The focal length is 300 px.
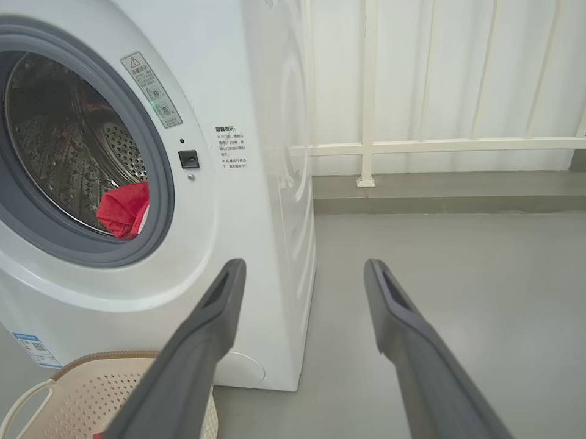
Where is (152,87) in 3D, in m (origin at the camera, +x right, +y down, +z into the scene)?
(-0.157, -0.147, 0.343)

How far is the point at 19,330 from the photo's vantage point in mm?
581

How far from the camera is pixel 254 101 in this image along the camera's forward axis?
0.320 metres

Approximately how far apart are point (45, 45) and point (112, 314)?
40.1 centimetres

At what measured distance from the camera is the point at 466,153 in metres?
1.310

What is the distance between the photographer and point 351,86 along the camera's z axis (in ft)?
4.021

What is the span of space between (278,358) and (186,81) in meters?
0.433

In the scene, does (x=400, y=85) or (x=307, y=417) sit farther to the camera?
(x=400, y=85)

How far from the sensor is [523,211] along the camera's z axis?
1.112 m

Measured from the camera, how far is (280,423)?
1.721 feet

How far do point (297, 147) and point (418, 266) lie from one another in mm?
569

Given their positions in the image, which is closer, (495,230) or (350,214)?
(495,230)

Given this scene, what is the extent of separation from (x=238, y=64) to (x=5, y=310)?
0.653m

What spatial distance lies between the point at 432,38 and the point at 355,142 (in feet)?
1.470

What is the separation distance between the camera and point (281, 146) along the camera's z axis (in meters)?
0.431

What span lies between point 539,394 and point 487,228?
2.114 ft

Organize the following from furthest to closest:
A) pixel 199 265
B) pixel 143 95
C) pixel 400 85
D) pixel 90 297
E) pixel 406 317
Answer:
pixel 400 85 → pixel 90 297 → pixel 199 265 → pixel 143 95 → pixel 406 317

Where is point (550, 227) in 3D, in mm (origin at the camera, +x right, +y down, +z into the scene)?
(891, 27, 1013)

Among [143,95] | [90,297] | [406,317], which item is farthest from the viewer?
[90,297]

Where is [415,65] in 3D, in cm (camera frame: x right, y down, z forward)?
(45.9, -58.0, 116.4)

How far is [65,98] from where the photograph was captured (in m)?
0.696

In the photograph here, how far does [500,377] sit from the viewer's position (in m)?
0.562

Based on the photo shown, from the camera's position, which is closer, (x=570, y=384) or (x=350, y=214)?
(x=570, y=384)
